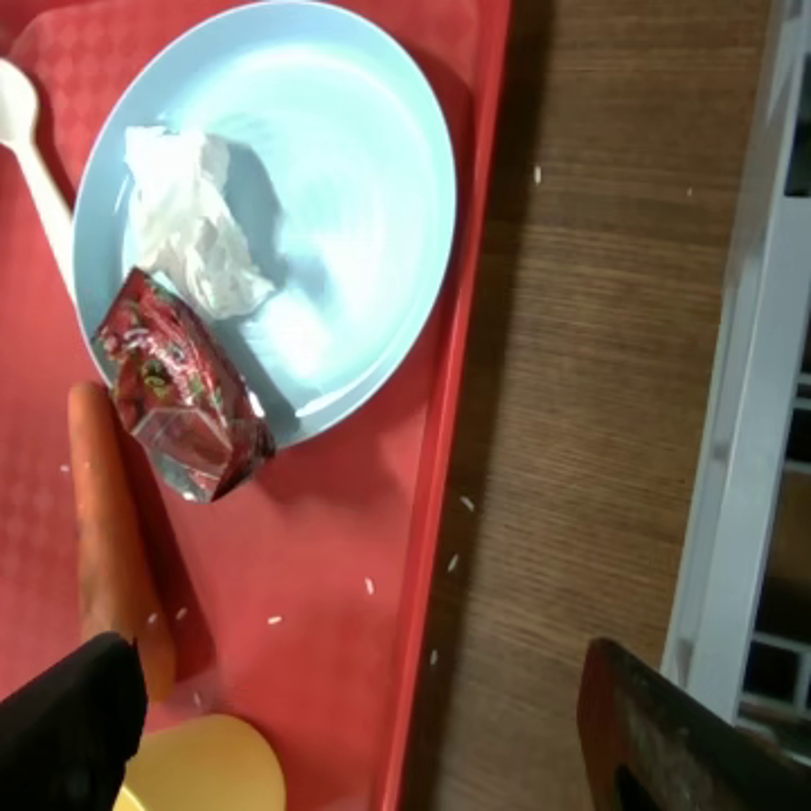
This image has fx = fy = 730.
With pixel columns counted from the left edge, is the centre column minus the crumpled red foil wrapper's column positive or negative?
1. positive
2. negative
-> 1.
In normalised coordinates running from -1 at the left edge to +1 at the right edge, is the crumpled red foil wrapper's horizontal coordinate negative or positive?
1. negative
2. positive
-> 1.
